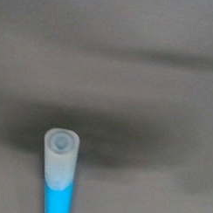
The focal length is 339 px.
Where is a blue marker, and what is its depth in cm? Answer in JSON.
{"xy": [59, 187], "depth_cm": 18.0}
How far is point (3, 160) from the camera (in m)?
0.18
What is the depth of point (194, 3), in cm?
9.5
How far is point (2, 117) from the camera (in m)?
0.15
